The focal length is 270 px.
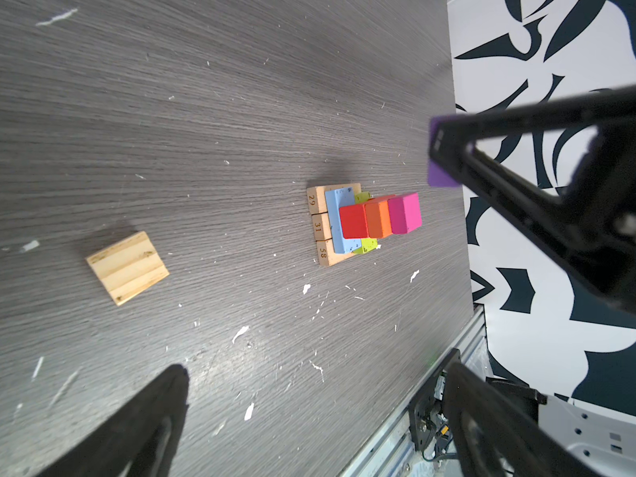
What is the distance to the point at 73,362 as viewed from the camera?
0.144 meters

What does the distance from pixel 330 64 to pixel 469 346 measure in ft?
1.958

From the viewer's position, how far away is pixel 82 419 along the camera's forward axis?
0.482ft

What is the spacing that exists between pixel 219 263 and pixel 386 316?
0.820 ft

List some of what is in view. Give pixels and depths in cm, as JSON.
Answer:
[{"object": "loose plain tan wooden cube", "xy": [127, 268], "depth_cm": 15.0}, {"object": "orange block", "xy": [378, 216], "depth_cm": 23.1}]

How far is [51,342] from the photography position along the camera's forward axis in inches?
5.43

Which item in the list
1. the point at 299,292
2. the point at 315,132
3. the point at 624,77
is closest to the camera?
the point at 299,292

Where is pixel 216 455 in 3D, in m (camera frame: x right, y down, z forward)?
(-0.074, 0.148, 0.199)

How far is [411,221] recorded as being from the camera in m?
0.236

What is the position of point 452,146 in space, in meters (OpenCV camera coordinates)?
(0.057, -0.037, 0.113)

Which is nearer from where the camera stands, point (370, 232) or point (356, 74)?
point (370, 232)

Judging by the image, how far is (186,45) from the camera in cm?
18.6

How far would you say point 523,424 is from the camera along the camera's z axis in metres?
0.068

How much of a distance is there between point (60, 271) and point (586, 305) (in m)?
0.819

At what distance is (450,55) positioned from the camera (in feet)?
1.969

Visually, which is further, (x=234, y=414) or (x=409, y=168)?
(x=409, y=168)

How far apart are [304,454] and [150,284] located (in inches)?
8.34

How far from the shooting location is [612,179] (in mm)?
83
